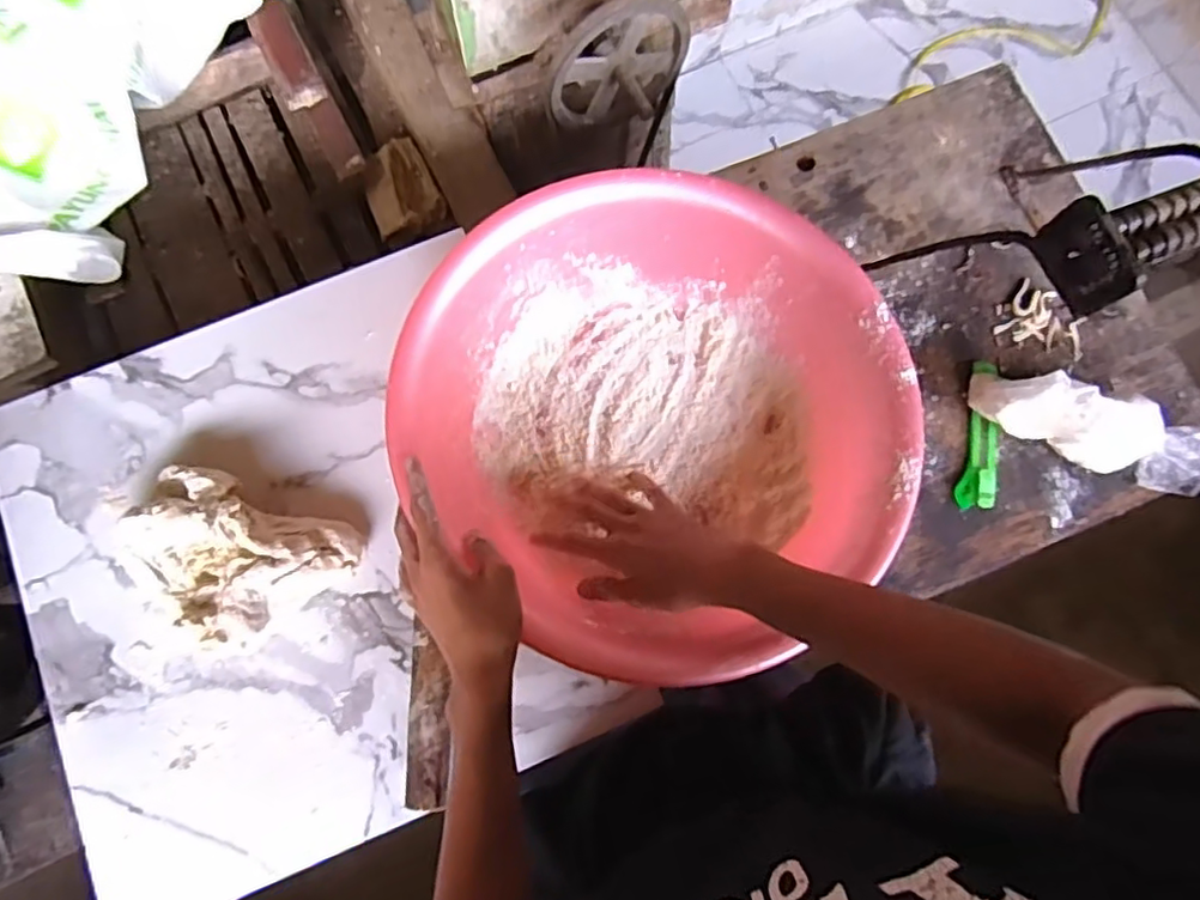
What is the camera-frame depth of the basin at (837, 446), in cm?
62.4
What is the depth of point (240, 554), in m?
0.581
